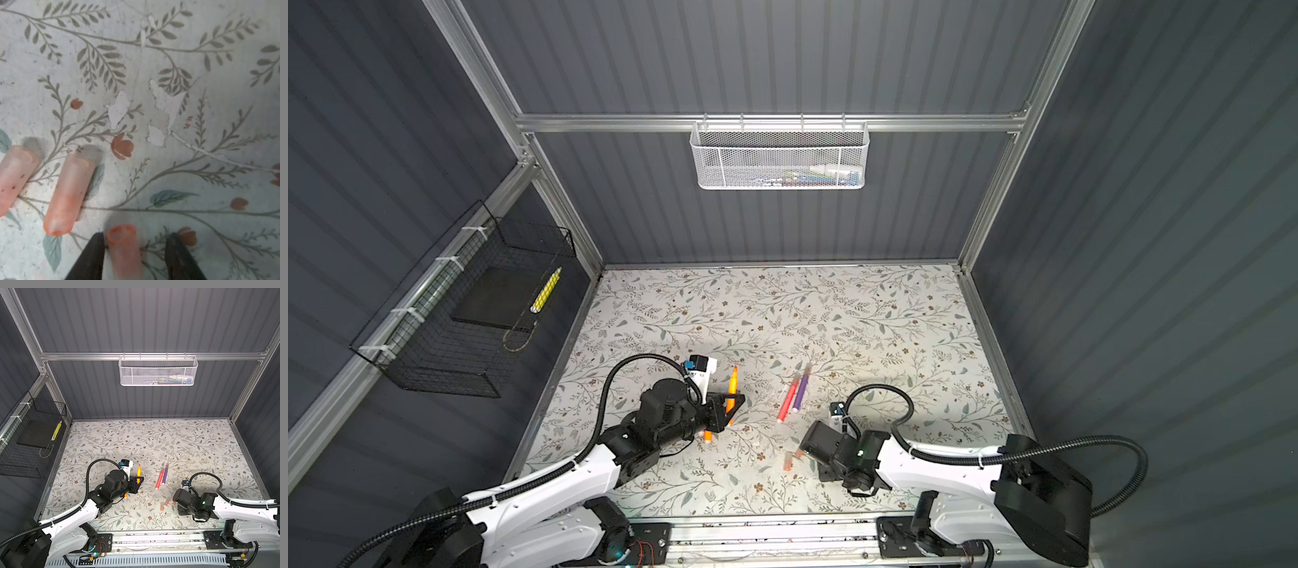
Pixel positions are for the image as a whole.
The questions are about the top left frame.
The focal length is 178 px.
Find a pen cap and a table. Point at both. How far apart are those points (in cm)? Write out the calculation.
Pen cap: at (125, 259), depth ≈ 8.9 cm
Table: at (248, 97), depth ≈ 8.6 cm
Gap across the image ≈ 9.7 cm
Depth gap = 8.9 − 8.6 = 0.3 cm
Total distance = √(gap across the image² + depth gap²) = √(9.7² + 0.3²) = 9.7 cm
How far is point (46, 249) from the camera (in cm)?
10.3
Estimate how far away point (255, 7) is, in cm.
8.3
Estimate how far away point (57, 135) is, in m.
0.097
